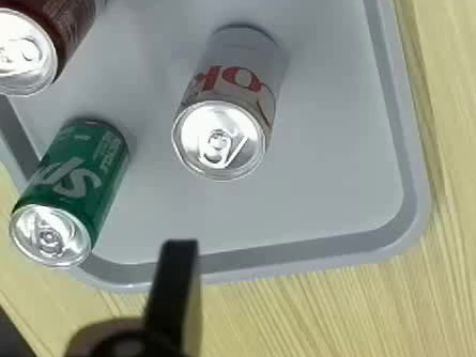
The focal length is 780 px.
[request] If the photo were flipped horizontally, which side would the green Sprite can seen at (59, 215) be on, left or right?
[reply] right
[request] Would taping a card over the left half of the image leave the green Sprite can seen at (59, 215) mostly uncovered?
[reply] no
